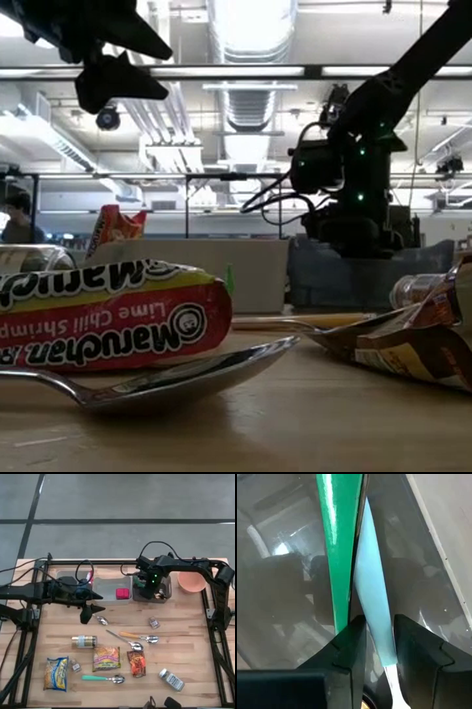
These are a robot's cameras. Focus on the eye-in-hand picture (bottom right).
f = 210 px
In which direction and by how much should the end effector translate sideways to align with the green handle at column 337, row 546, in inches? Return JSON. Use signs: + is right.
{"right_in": -0.8}

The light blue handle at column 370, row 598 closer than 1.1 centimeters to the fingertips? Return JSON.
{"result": false}

